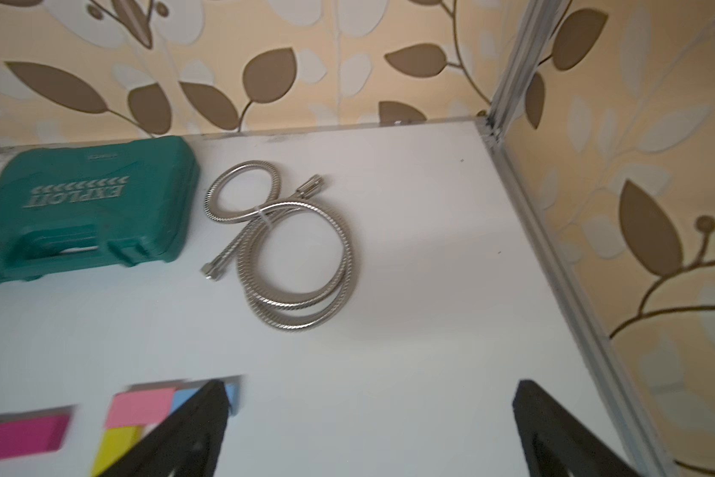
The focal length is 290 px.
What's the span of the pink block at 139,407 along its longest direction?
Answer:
6.2 centimeters
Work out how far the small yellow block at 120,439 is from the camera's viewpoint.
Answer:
28.8 centimeters
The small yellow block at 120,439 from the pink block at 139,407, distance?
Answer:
3.1 centimeters
